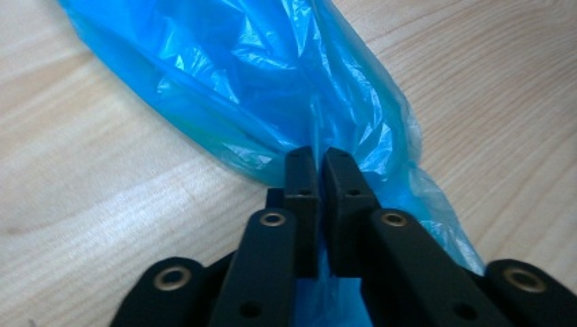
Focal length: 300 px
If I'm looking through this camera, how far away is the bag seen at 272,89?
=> 10.5 cm.
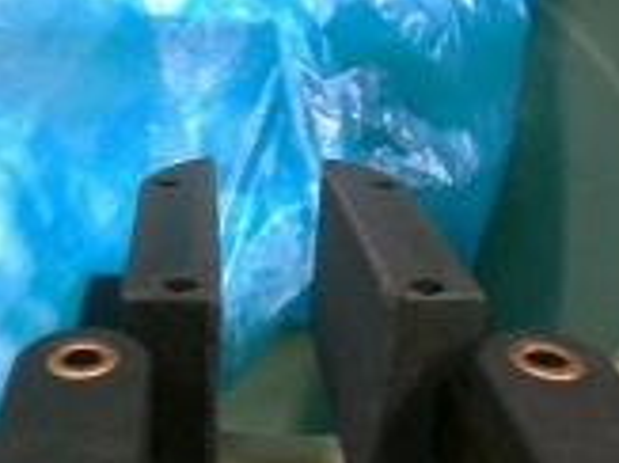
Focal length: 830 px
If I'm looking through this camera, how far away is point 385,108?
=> 17.8 cm.
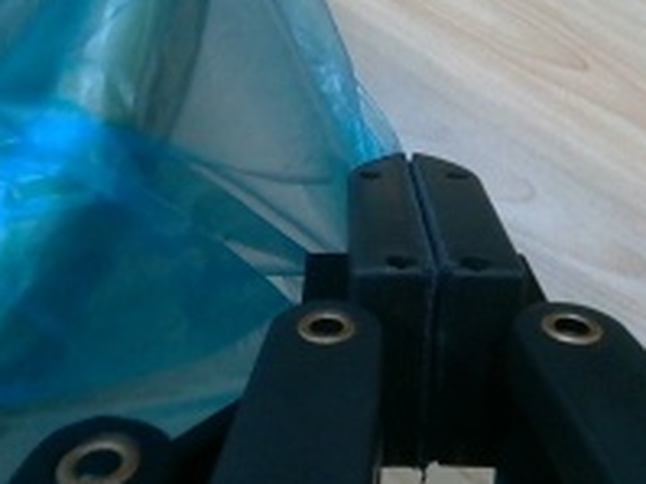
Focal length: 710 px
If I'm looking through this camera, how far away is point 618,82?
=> 28.2 cm.
